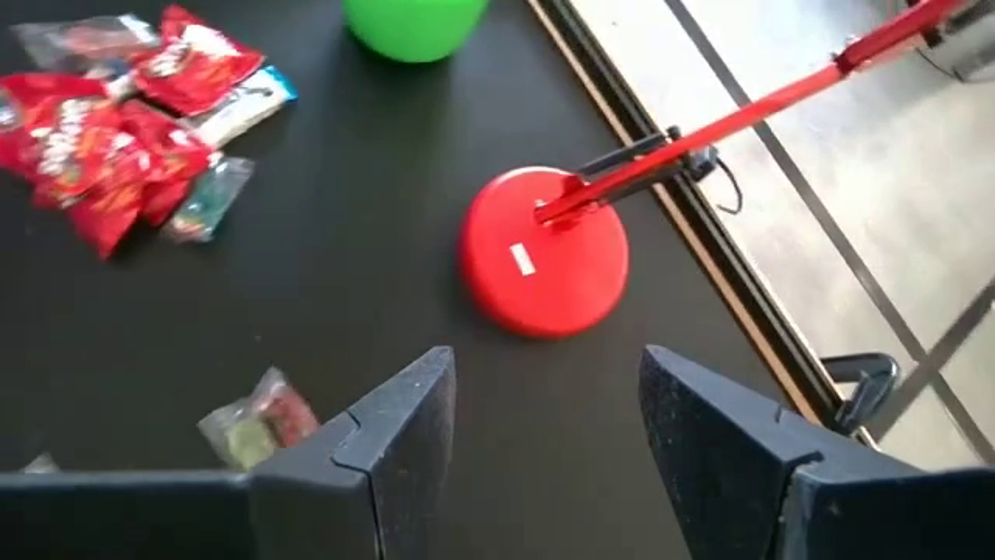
Do you know how far the fingertips are from the red packet @ column 188, row 72, in centimeters? Just the number.
Answer:
40.4
